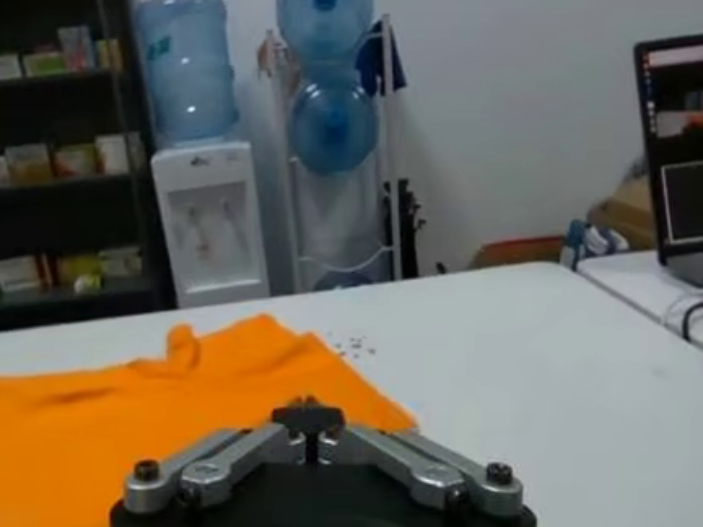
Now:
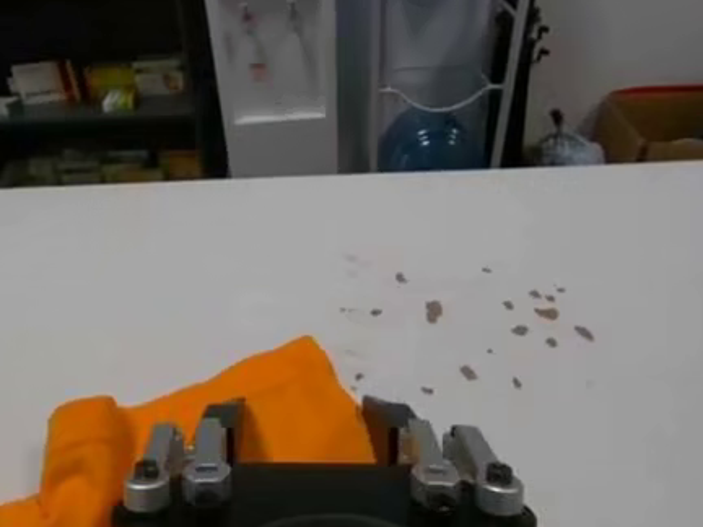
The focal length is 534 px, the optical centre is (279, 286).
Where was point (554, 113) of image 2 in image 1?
[438, 265]
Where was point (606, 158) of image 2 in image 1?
hidden
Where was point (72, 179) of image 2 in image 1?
hidden
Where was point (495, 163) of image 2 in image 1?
hidden
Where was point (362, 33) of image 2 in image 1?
[282, 218]
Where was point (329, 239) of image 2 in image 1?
hidden
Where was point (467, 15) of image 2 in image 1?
[361, 201]
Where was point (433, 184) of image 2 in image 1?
[305, 295]
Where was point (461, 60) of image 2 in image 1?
[361, 233]
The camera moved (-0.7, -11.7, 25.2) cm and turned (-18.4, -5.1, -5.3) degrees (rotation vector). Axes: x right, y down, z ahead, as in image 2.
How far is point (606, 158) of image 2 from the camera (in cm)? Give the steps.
In image 1: hidden, so can't triangulate
Depth ≈ 153.6 cm
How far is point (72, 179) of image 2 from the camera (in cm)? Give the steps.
In image 1: hidden, so can't triangulate
Depth ≈ 177.4 cm
